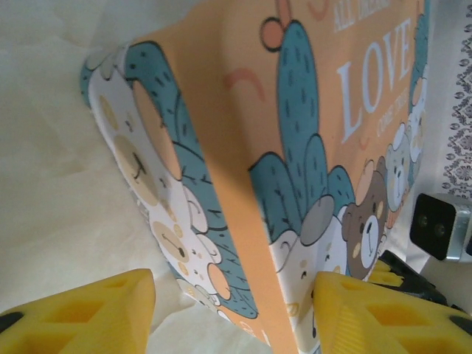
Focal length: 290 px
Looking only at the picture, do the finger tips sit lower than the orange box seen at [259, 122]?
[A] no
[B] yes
[B]
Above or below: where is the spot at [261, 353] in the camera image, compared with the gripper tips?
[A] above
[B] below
[B]
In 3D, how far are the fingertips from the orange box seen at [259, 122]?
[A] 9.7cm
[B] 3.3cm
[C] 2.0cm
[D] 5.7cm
[D]
